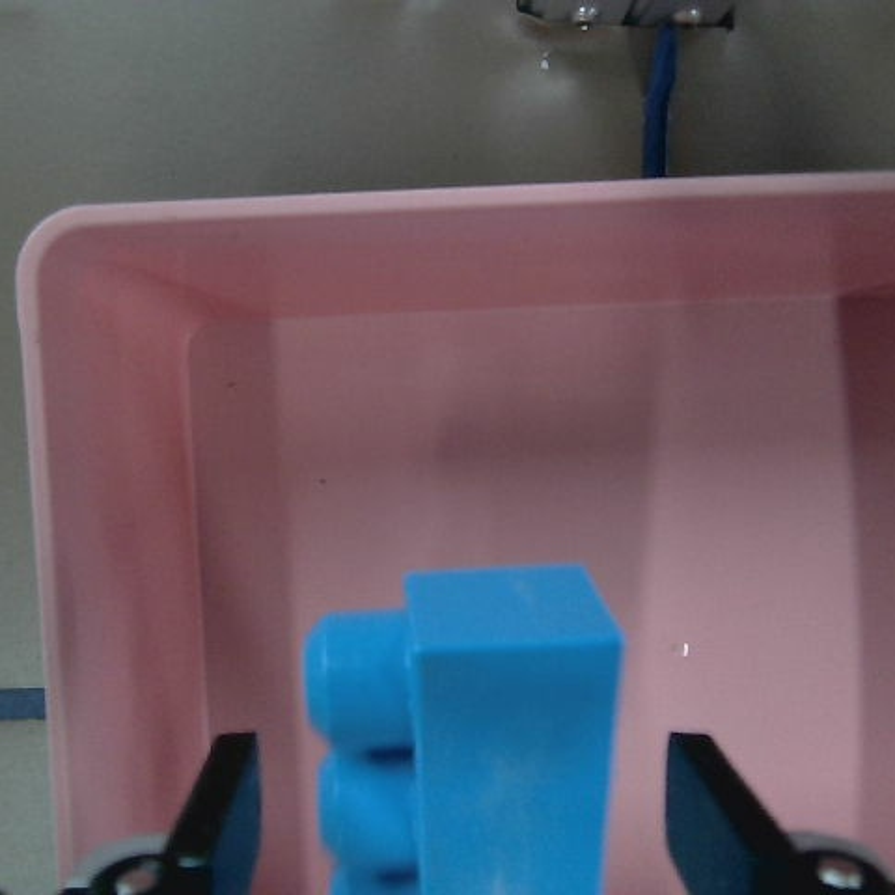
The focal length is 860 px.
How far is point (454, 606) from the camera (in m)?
0.196
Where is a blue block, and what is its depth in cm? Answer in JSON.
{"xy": [465, 707], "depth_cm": 18.2}
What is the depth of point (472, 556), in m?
0.290
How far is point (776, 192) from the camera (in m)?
0.182
